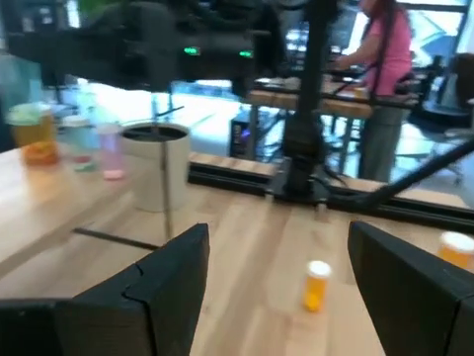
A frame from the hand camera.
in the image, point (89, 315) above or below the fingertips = Below
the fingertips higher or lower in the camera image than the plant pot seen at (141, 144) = Lower
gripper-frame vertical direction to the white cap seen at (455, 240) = Down
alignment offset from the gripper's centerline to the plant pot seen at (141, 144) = Left: 18 centimeters / down: 7 centimeters
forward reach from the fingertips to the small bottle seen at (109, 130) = 24 centimeters
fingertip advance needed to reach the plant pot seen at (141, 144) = 40 centimeters
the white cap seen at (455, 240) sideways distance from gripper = Right: 28 centimeters
